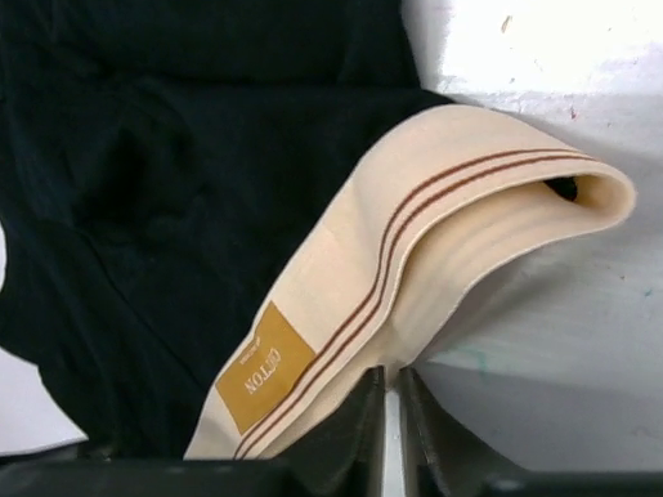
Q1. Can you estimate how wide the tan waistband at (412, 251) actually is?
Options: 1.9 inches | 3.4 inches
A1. 1.9 inches

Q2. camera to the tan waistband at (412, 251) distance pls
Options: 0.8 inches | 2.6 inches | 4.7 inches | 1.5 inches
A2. 4.7 inches

